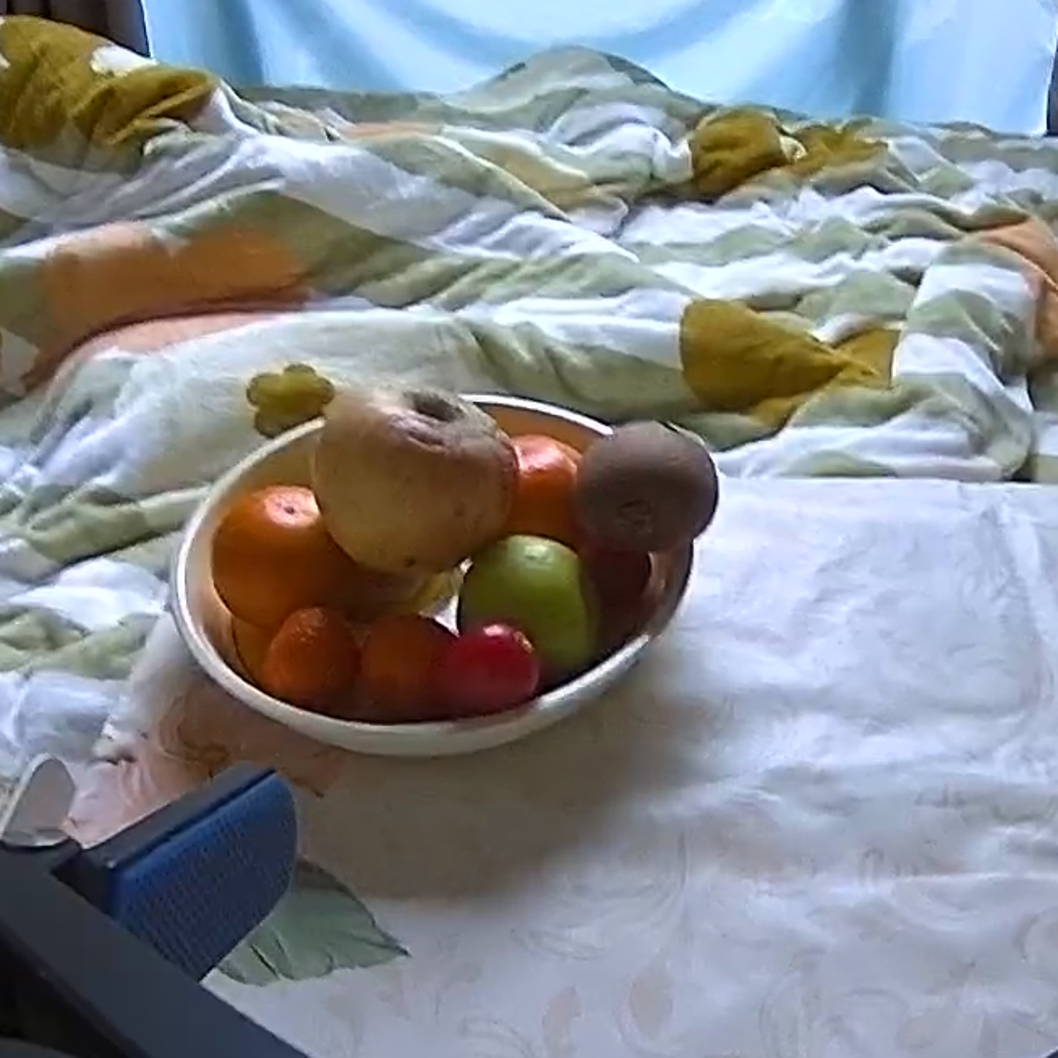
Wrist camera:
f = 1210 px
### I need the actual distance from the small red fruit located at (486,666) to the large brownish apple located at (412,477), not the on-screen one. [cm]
6.5 centimeters

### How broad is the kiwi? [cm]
4.9 centimeters

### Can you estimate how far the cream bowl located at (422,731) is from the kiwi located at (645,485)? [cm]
11.4 centimeters

